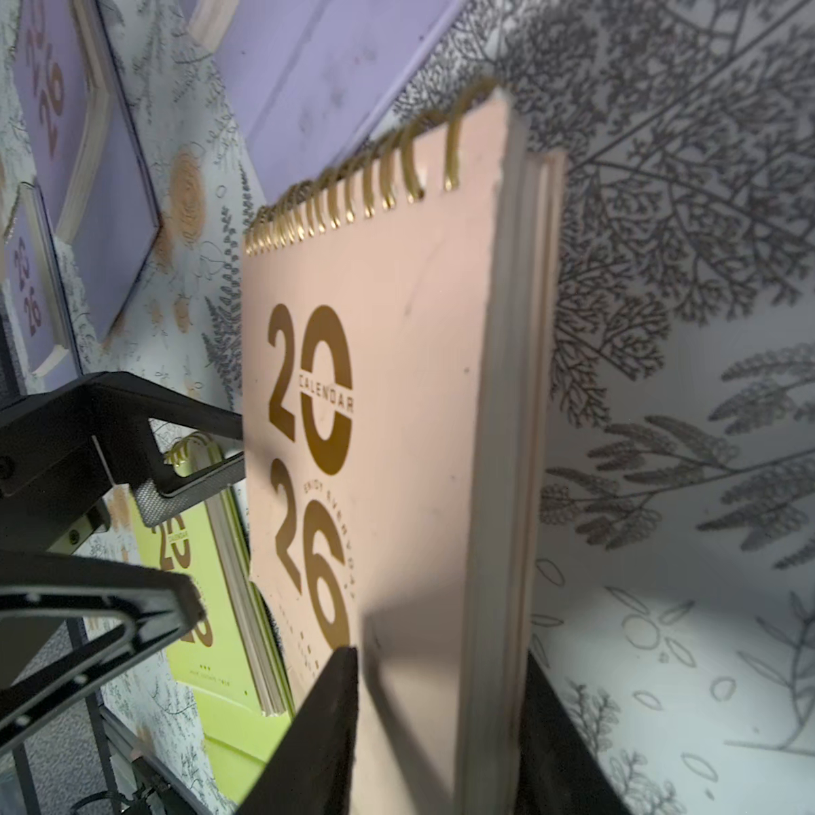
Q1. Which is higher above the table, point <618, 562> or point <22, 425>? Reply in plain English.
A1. Point <22, 425> is higher.

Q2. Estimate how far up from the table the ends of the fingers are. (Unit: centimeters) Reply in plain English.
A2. The drop is 4.2 cm.

